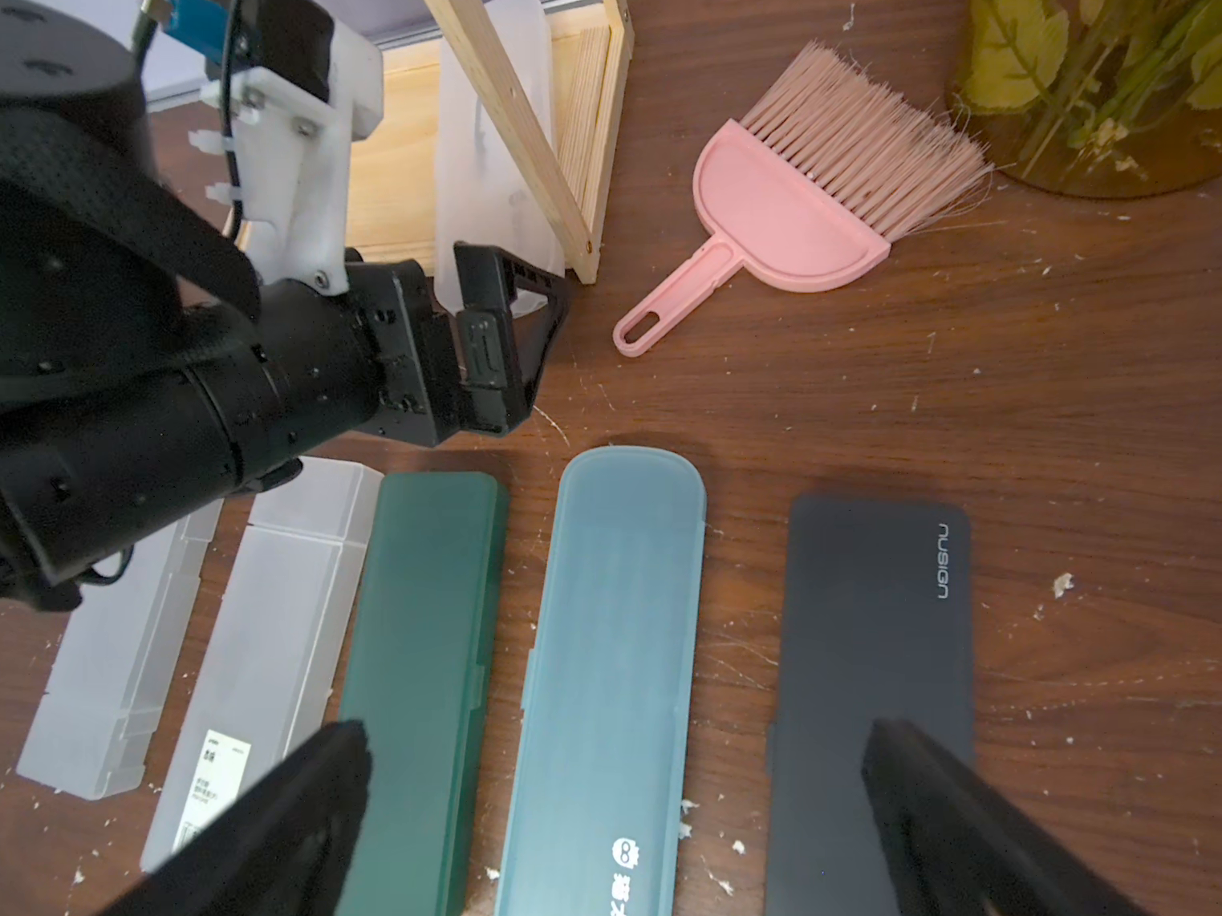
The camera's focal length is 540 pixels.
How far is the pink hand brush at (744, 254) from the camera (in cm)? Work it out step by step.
Physical size ≈ 19.1 cm
Edge pixels: (644, 352), (905, 101)
Size in pixels = √((905 - 644)² + (352 - 101)²) = 362 px
Depth = focal length · physical size / size in pixels = 540 · 19.1 / 362 = 28.5 cm
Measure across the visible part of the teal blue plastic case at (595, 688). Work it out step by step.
Physical size ≈ 7.7 cm
Edge pixels: (525, 682), (689, 697)
Size in pixels = √((689 - 525)² + (697 - 682)²) = 165 px
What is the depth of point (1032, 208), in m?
0.268
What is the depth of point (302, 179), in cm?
19.8
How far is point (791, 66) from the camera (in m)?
0.328
